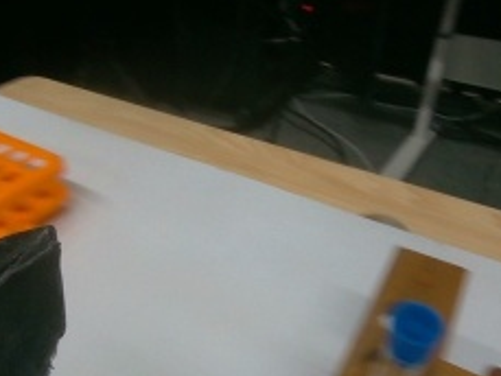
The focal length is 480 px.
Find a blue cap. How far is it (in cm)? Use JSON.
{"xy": [416, 324], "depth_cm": 15.1}
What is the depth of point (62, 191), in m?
0.389
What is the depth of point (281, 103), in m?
1.932
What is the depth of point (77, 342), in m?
0.296
